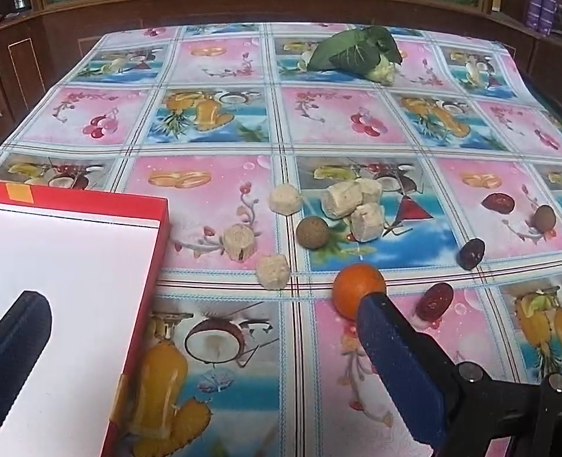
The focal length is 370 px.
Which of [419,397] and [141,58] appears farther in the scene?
[141,58]

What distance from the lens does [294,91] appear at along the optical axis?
0.42 m

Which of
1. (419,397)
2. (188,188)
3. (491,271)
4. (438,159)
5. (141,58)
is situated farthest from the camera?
(141,58)

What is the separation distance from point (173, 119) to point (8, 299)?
0.25m

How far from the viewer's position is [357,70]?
455mm

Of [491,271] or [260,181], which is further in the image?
[260,181]

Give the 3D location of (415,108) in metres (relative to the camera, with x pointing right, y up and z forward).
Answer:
(0.173, 0.141, 0.417)

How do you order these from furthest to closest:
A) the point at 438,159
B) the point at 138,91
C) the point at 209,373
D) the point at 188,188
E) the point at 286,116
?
1. the point at 138,91
2. the point at 286,116
3. the point at 438,159
4. the point at 188,188
5. the point at 209,373

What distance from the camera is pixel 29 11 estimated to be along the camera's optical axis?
38.60 inches

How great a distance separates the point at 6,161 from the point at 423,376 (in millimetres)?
378

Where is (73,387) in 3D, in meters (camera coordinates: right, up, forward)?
(-0.106, -0.090, 0.162)

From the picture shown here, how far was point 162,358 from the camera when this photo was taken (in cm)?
18.9

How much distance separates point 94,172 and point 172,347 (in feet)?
0.62

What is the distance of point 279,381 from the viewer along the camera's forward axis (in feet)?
0.61

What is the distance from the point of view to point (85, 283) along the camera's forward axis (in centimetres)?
20.8

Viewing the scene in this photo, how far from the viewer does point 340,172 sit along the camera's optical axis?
314 mm

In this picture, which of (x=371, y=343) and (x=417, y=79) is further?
(x=417, y=79)

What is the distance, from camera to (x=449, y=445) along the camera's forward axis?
0.06 meters

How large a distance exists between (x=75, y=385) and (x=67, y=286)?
70mm

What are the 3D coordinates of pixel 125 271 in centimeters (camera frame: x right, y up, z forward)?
(-9.9, -2.9, 22.1)

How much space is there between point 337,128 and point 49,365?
1.072 feet

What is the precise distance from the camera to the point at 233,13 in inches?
43.34

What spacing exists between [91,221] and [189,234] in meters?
0.07
